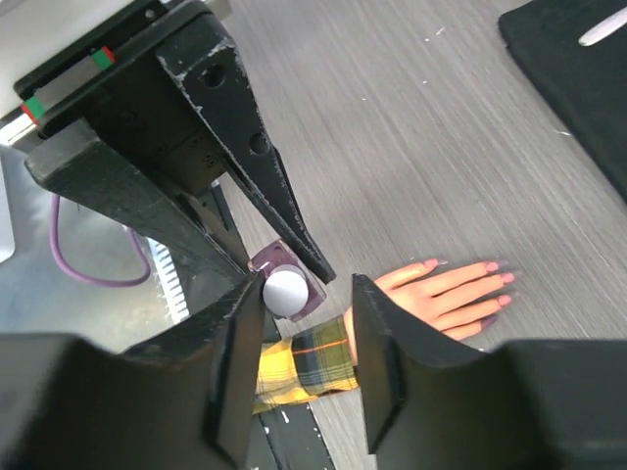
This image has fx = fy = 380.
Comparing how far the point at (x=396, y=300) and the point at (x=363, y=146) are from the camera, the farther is the point at (x=363, y=146).
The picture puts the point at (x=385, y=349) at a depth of 74 millimetres.
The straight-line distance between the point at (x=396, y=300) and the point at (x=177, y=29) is 323 millimetres.
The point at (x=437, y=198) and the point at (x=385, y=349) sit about 371 millimetres from each other.
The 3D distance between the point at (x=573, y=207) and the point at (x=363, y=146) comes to 227 millimetres.
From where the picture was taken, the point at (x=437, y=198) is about 419 millimetres away.
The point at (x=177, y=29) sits 110 millimetres from the camera.
